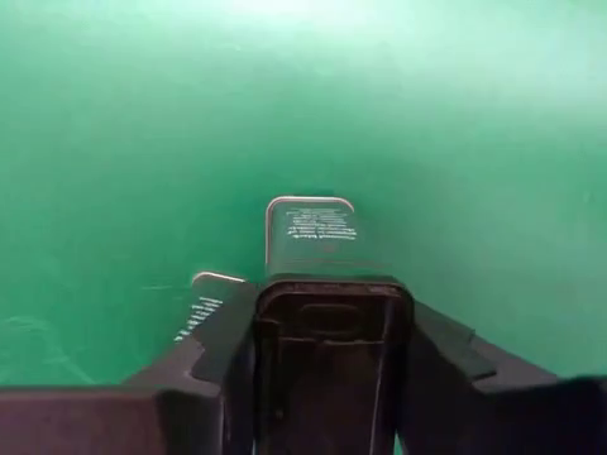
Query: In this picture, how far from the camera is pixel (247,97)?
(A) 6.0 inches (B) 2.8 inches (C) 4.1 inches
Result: (A)
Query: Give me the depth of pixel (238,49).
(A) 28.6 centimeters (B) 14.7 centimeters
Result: (B)
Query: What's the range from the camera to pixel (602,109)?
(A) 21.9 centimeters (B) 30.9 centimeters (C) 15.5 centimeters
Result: (C)
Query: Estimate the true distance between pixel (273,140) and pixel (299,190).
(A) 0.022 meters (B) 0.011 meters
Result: (A)
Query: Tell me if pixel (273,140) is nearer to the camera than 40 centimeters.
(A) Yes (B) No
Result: (A)
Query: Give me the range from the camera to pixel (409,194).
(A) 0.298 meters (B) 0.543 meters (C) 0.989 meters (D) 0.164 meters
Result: (D)
